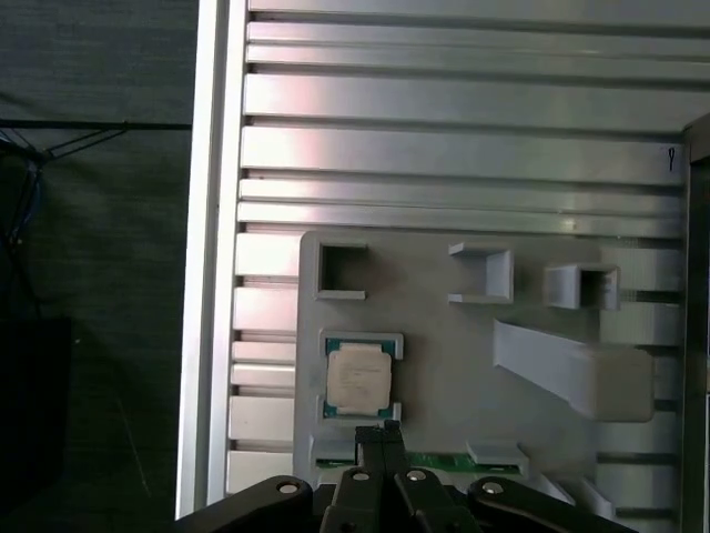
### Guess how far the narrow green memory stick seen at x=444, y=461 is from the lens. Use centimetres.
The narrow green memory stick seen at x=444, y=461 sits about 30.0 cm away.

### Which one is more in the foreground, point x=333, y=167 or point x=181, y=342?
Point x=333, y=167 is nearer.

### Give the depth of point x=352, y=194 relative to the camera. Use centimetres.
Close to 32.5 cm.

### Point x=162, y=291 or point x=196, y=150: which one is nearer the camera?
Pretty sure it's point x=196, y=150.

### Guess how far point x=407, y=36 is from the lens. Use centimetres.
That's 32.8 cm.

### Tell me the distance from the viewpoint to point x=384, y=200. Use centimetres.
Looks like 32.4 cm.

